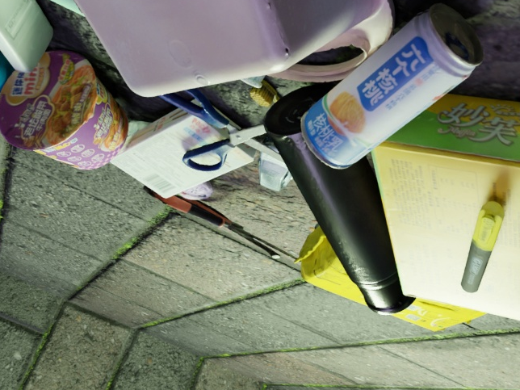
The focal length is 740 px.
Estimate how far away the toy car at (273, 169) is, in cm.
78.0
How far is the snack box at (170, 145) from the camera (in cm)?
79.6
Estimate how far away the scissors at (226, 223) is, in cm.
94.5
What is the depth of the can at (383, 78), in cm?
51.4
